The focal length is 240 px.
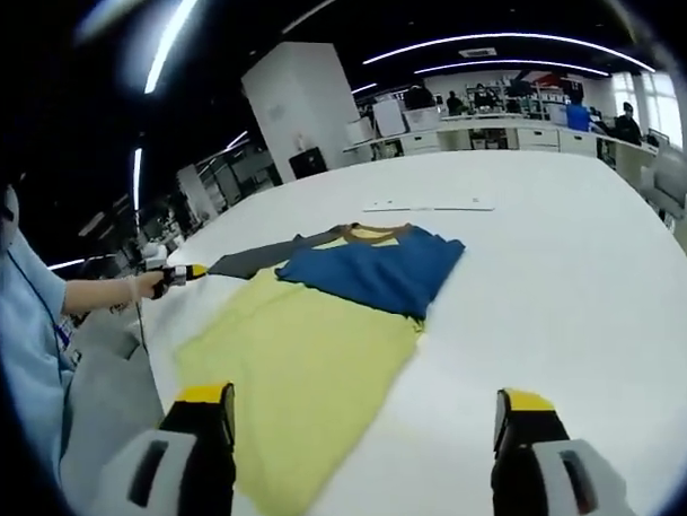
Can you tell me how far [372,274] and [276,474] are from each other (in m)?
0.251

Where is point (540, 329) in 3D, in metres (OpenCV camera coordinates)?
(0.184, 0.063, 0.159)

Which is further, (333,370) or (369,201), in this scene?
(369,201)

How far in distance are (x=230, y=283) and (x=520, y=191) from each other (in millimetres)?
664

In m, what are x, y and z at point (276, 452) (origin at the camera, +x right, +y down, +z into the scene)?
(-0.062, 0.165, 0.150)

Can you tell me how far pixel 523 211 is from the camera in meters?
0.329

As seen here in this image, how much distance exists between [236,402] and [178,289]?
0.576 metres

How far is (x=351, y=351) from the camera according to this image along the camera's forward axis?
0.222 metres

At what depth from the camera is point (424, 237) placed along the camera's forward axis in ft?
1.134

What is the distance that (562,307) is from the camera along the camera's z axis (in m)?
0.162

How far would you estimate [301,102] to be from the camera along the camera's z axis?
2.286 metres

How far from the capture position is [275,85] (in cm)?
229.3

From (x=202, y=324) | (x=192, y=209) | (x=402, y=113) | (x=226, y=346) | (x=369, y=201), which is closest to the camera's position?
(x=226, y=346)

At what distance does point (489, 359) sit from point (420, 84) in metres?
6.367

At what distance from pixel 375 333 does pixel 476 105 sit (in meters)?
5.543

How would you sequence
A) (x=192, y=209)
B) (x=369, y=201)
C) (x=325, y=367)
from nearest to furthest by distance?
(x=325, y=367)
(x=369, y=201)
(x=192, y=209)

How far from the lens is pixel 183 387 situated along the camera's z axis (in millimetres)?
253

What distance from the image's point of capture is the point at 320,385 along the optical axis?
0.200 metres

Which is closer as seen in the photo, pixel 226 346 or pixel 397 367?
pixel 397 367

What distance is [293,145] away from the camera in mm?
2653

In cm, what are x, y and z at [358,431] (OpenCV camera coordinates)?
(0.9, 13.6, 15.1)

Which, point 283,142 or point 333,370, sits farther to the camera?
point 283,142

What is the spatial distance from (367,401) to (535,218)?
14.90 inches
